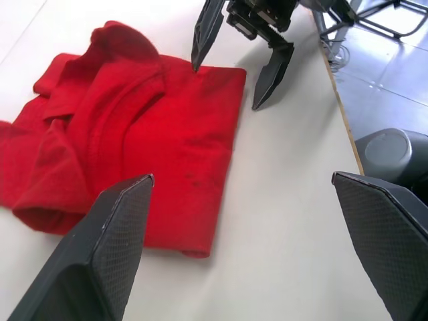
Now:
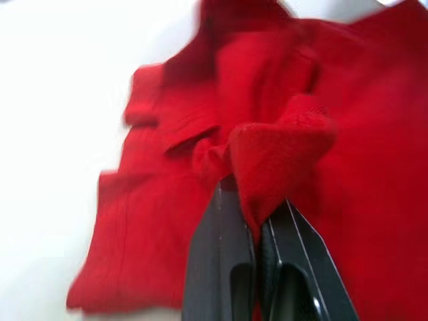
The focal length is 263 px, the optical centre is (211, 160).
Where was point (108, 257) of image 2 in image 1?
[107, 152]
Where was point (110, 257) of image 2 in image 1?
[108, 152]
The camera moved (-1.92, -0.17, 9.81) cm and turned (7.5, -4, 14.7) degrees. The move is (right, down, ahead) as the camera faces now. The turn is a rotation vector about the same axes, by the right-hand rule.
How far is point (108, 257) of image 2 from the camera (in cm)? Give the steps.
In image 1: (107, 152)
Lens distortion: small
Without the rotation = (107, 152) rotated by (-7.5, 4, -14.7) degrees = (132, 210)
Disparity in y = 210 - 257 = -47 px
Pixels from centre = 210 - 160 = 50 px
Depth = (focal length * move down - pixels from centre * move ahead) / disparity = (263 * (-0.17) - 50 * 9.81) / (-47) = (-44.71 - 490.5) / (-47) = -535.21 / (-47) = 11.4 cm
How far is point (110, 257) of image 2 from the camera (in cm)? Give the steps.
In image 1: (108, 152)
Lens distortion: small
Without the rotation = (108, 152) rotated by (-7.5, 4, -14.7) degrees = (133, 210)
Disparity in y = 210 - 257 = -47 px
Pixels from centre = 210 - 160 = 50 px
Depth = (focal length * move down - pixels from centre * move ahead) / disparity = (263 * (-0.17) - 50 * 9.81) / (-47) = (-44.71 - 490.5) / (-47) = -535.21 / (-47) = 11.4 cm
